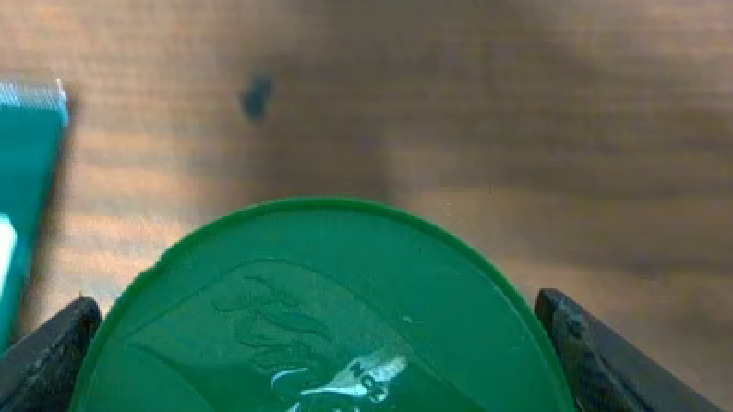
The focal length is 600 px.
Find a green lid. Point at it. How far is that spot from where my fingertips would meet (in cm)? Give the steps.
Where the fingertips would meet: pixel (309, 352), depth ≈ 9.5 cm
Green lid: pixel (322, 339), depth ≈ 8.0 cm
Ahead = object depth - fingertip depth = 8.0 - 9.5 = -1.5 cm
Right of the fingertips ≈ 0.2 cm
Down from the fingertips ≈ -0.7 cm
Total distance = √(ahead² + right² + down²) = √((-1.5)² + 0.2² + (-0.7)²) = 1.7 cm
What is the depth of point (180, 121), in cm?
20.7
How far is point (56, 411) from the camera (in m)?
0.07
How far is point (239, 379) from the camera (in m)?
0.08
